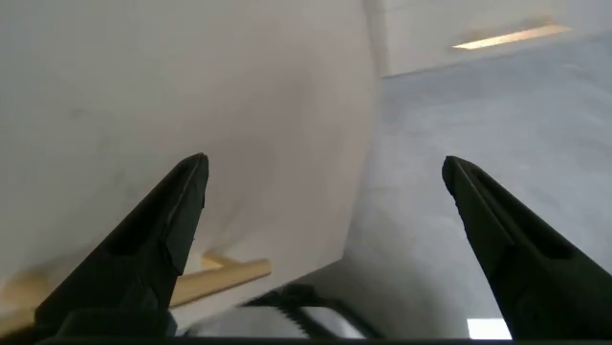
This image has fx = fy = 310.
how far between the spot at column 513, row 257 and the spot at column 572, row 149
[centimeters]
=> about 70.2 centimeters
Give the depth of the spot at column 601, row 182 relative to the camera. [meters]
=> about 0.583 meters
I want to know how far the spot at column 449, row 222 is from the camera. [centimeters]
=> about 66.3 centimeters
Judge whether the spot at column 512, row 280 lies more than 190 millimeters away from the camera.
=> no
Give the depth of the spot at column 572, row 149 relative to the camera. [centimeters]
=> about 60.7 centimeters
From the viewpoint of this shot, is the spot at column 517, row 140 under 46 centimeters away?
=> no
